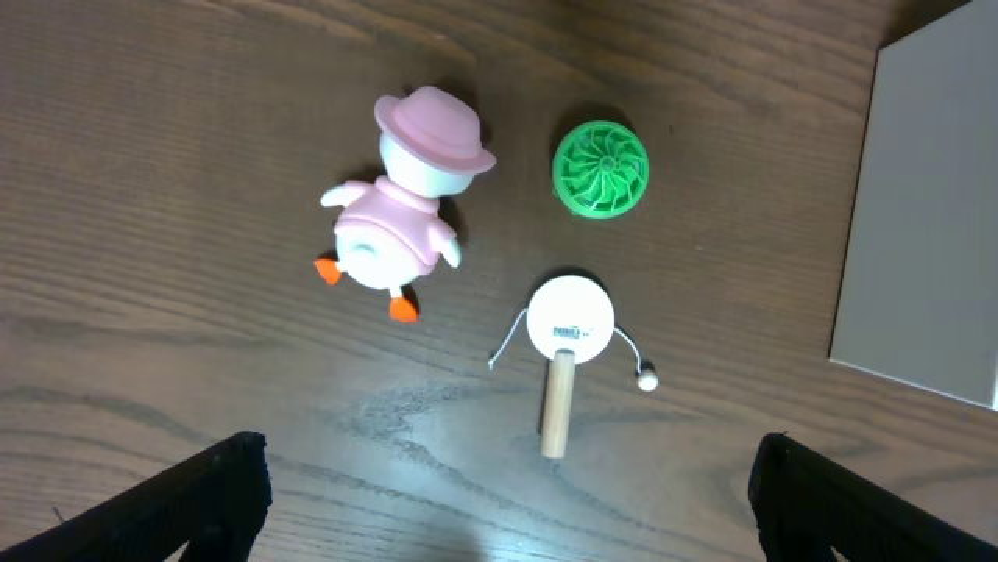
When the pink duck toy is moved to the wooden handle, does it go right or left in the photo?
right
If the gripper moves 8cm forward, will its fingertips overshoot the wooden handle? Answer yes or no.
no
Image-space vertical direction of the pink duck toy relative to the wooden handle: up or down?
up
